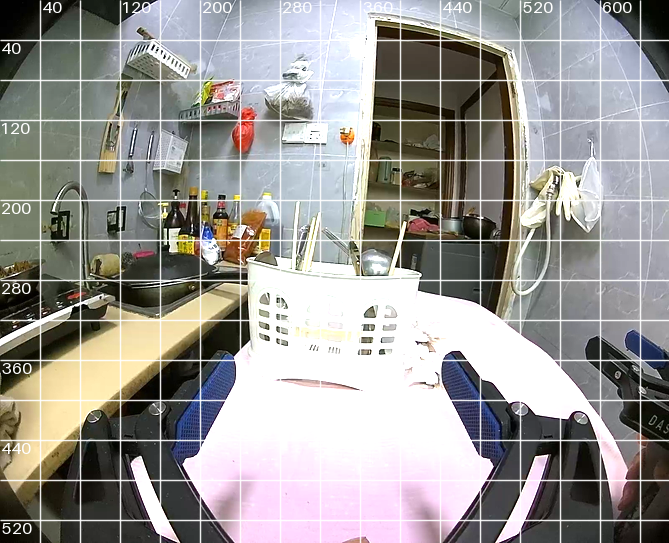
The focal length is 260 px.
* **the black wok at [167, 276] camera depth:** 487 mm
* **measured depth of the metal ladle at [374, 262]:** 297 mm
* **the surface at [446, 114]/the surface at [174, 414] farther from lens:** The surface at [446, 114]
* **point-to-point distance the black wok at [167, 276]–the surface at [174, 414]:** 538 mm
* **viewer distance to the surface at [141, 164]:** 643 mm
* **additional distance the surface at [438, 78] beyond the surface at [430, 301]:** 947 mm
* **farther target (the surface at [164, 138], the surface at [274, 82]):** The surface at [274, 82]
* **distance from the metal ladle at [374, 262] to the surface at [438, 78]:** 2258 mm
